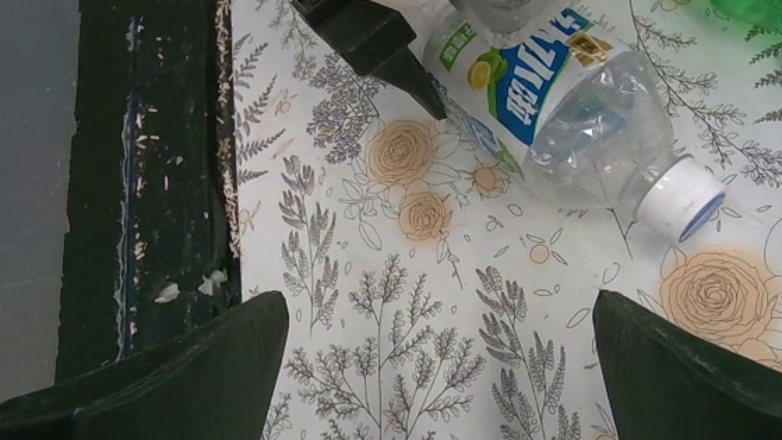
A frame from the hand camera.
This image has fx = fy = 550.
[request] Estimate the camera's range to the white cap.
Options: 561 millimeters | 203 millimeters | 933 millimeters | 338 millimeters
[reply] 203 millimeters
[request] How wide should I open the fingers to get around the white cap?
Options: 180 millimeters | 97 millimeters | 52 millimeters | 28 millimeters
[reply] 28 millimeters
